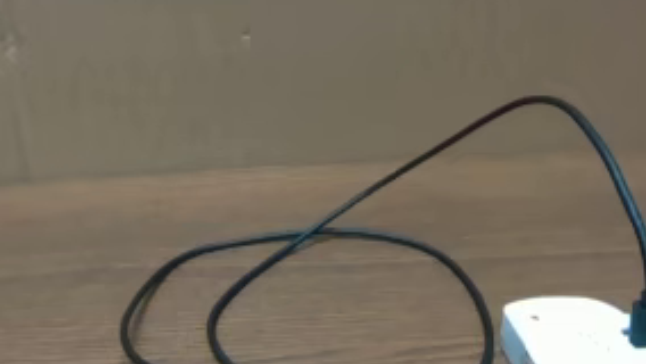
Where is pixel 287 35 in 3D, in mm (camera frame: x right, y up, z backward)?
(-30, 117, -594)

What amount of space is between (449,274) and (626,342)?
0.551 ft

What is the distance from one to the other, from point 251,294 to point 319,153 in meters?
0.208

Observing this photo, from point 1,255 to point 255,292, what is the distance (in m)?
0.189

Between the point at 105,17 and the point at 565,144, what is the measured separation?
1.311 ft

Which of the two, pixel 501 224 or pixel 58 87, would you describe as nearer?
pixel 501 224

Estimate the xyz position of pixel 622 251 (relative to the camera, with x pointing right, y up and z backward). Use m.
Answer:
(0.192, -0.045, -0.501)

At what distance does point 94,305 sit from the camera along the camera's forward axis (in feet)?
1.460

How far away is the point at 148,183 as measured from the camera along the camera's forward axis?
60.7cm

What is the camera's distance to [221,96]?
60.7 centimetres

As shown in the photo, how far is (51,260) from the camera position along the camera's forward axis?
49.5cm

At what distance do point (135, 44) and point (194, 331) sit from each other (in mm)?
266

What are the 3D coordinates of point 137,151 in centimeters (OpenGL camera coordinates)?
(-15.9, 2.6, -61.7)

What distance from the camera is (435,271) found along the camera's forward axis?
0.478m

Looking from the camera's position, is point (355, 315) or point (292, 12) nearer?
point (355, 315)

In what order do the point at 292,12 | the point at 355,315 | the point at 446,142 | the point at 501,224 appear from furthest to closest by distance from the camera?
the point at 446,142
the point at 292,12
the point at 501,224
the point at 355,315

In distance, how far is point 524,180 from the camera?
23.69 inches

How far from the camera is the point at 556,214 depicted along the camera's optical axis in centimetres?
54.9

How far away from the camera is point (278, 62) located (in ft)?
1.974

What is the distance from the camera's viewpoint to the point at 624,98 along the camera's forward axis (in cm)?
65.1

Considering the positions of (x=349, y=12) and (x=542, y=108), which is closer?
(x=349, y=12)

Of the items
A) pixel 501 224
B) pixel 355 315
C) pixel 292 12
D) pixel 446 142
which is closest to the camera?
pixel 355 315

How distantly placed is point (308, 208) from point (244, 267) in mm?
96
